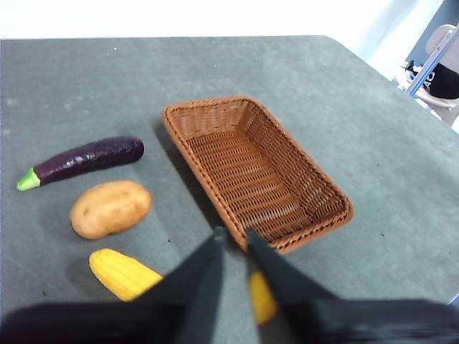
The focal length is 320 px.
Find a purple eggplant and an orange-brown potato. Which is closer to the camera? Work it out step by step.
Purple eggplant: at (86, 158), depth ≈ 44.3 cm
Orange-brown potato: at (111, 209), depth ≈ 37.5 cm
Comparison: 37.5 < 44.3
Closer: orange-brown potato
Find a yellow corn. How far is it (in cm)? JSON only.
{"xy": [122, 274], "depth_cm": 34.1}
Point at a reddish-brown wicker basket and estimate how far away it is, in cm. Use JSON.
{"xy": [255, 168], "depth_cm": 55.5}
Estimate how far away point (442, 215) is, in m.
0.616
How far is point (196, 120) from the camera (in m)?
0.552
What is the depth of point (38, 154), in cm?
46.3
